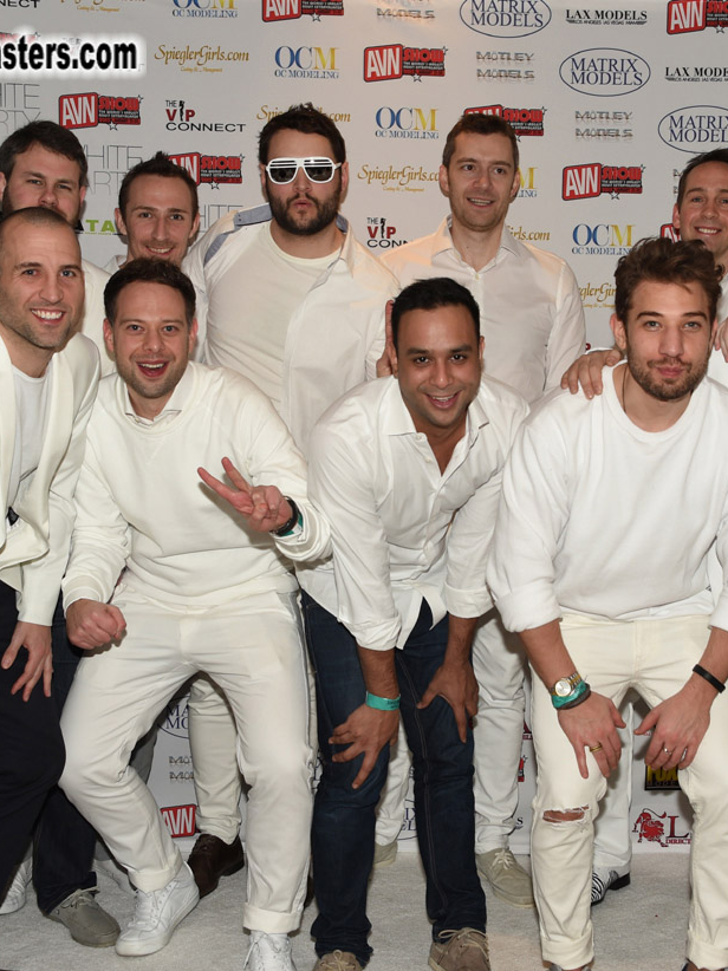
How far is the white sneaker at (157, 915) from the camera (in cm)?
315.0
